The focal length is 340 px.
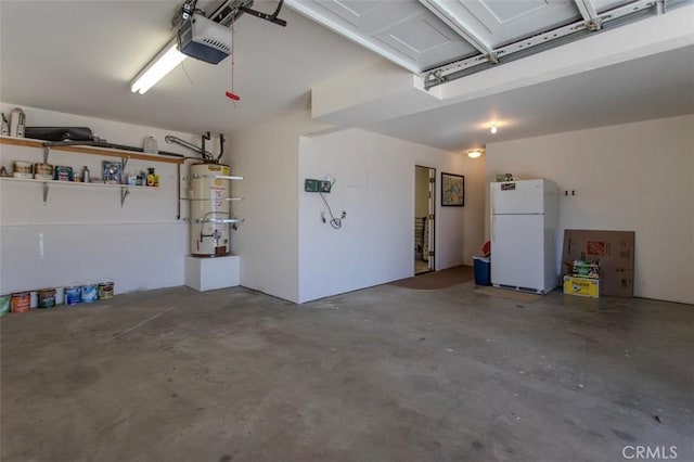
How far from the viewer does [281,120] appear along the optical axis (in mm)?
4820

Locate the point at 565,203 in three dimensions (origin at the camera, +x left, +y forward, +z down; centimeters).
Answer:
(-351, 551, -44)

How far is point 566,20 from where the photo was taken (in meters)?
2.19

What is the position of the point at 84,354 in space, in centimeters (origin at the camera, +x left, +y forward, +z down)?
(226, 295, 106)

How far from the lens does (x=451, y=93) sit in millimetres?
3109

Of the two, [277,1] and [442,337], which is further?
[442,337]

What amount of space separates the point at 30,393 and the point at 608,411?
371 cm

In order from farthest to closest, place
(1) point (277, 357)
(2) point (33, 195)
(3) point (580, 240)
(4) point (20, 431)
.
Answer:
1. (3) point (580, 240)
2. (2) point (33, 195)
3. (1) point (277, 357)
4. (4) point (20, 431)

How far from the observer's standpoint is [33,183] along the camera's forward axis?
4500 mm

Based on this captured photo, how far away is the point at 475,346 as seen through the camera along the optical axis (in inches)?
122

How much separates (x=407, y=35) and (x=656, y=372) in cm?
308

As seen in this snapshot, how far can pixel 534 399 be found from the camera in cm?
223

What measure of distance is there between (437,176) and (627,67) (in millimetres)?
4010

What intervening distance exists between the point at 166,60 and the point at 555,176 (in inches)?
221

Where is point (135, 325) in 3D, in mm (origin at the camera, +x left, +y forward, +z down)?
(2273, 3682, 1017)

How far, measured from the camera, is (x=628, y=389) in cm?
233

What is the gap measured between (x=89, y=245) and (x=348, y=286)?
3.79m

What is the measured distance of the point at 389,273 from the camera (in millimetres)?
5875

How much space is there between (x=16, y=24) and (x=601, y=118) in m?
6.14

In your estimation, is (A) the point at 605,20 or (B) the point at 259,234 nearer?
(A) the point at 605,20

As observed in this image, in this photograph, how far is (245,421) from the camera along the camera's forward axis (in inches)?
78.9

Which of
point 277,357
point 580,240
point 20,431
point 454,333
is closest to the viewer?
point 20,431

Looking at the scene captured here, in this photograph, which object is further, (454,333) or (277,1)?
(454,333)
